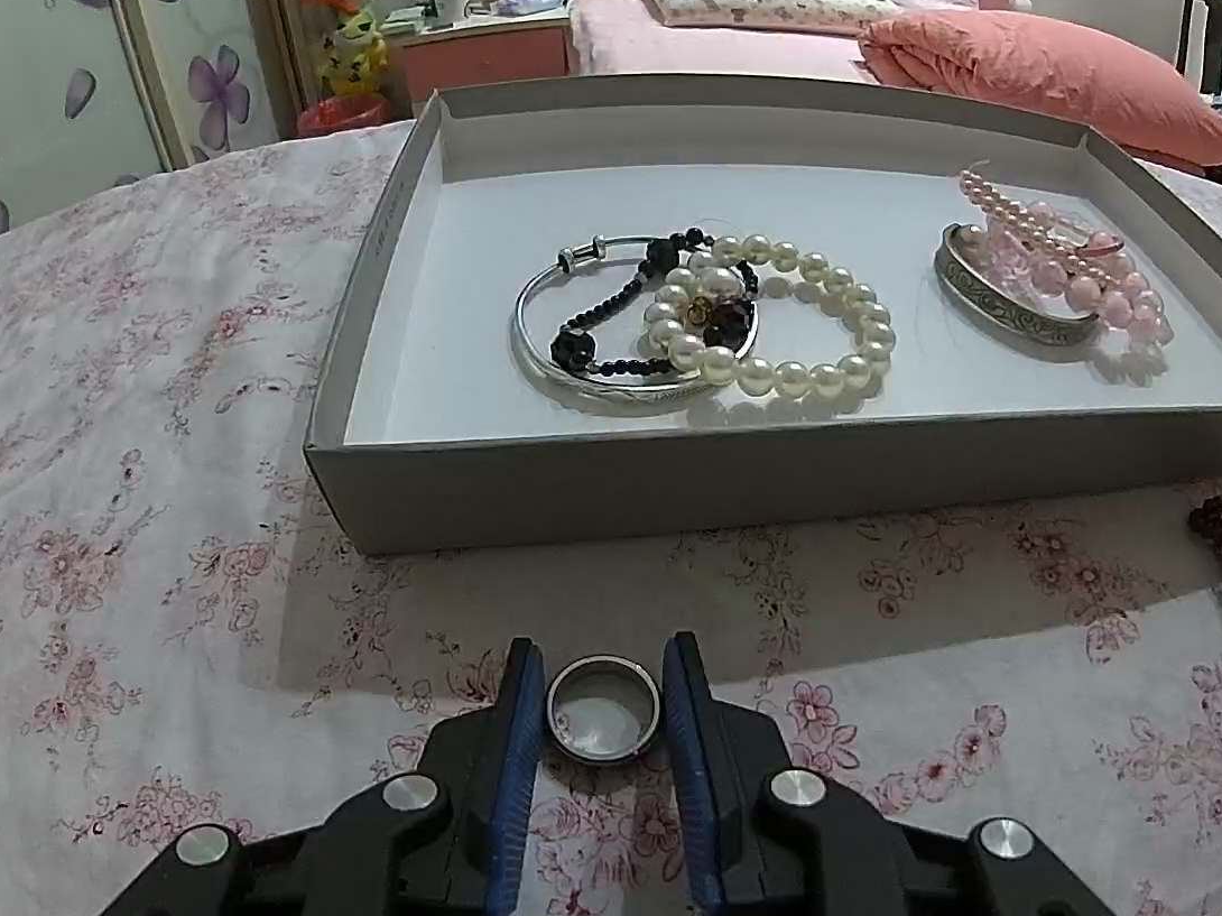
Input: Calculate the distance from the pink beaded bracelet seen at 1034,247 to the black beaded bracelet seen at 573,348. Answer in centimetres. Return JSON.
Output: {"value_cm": 17}
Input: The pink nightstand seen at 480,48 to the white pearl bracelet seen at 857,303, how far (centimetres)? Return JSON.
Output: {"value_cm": 180}
